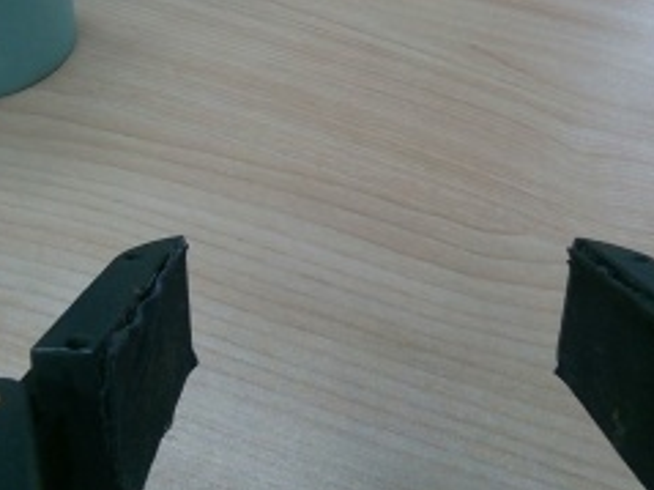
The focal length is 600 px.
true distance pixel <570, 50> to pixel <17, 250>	227 millimetres.
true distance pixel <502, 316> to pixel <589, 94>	116 millimetres.
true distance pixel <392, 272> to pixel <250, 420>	60 millimetres.
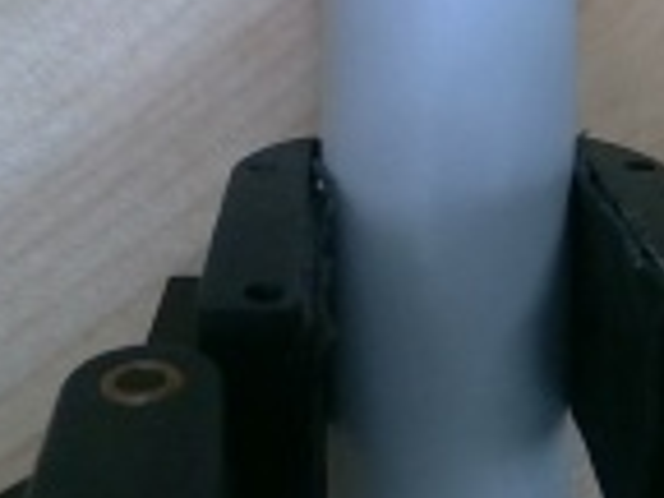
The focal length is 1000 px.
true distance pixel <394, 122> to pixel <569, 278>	22 millimetres.
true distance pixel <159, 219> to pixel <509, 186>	45 millimetres.
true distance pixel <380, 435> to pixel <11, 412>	48 millimetres.
